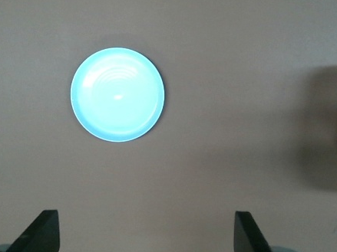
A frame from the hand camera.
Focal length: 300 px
Planning a pinch grasp on the light blue plate seen at column 118, row 95: how wide is it?
It measures about 187 mm.
What's the depth of the light blue plate seen at column 118, row 95 in this frame?
The camera is 598 mm from the light blue plate seen at column 118, row 95.
